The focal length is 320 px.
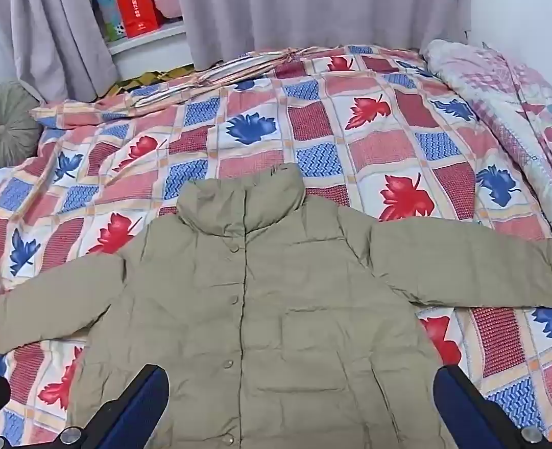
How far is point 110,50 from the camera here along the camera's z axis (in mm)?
1043

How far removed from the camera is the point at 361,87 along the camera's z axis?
798 millimetres

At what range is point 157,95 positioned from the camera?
2.825 feet

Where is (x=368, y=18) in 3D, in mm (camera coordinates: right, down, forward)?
(308, -767, 932)

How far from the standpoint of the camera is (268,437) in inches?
12.29

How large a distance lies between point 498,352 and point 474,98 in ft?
2.381

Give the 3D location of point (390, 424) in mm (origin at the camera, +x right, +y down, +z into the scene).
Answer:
(137, 235, 301)

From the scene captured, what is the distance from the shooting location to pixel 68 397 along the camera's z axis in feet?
1.211

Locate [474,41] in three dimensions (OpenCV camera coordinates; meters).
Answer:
(0.742, -0.773, 0.906)

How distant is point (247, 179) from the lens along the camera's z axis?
0.597m

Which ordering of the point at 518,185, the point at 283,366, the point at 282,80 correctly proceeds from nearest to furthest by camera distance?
the point at 283,366 → the point at 518,185 → the point at 282,80

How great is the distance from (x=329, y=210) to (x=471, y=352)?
1.067 feet

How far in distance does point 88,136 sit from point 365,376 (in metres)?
0.948

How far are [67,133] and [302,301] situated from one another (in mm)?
937

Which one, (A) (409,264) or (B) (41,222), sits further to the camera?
(B) (41,222)

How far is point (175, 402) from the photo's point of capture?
1.146 feet

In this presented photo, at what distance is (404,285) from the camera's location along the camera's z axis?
0.416 m

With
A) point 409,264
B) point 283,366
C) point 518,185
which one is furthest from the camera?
point 518,185

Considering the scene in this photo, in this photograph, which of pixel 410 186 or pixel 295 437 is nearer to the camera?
pixel 295 437

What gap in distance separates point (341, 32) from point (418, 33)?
0.312 meters

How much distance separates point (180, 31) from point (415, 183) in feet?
3.460

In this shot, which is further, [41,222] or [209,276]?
[41,222]

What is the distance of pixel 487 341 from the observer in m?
0.347
